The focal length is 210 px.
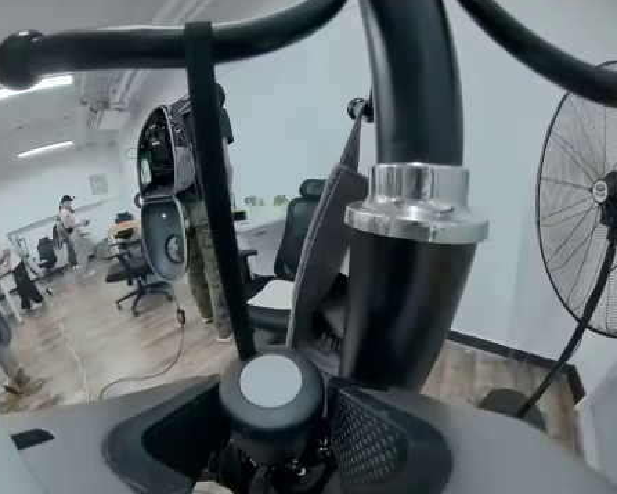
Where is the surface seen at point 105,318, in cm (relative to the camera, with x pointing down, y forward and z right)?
(71.2, 150.0, -213.9)

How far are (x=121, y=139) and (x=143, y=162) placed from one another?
206.64 inches

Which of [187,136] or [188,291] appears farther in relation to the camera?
[188,291]

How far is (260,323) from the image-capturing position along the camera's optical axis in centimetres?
89.4

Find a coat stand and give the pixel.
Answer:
[404,85]

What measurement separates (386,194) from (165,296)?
99.64 inches

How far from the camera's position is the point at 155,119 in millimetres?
821

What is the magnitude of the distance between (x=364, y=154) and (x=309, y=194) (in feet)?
1.48

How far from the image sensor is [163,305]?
178.8 centimetres

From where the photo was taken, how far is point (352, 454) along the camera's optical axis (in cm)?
5.9

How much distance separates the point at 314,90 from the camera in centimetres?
131.0

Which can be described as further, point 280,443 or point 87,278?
point 87,278

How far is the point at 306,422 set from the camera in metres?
0.06

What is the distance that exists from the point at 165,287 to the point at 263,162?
1.76 meters

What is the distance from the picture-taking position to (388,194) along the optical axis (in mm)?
75

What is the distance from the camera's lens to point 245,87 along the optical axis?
1.59 metres

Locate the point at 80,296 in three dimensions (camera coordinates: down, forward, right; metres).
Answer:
(0.623, 1.913, -3.302)

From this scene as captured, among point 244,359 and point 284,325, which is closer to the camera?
point 244,359
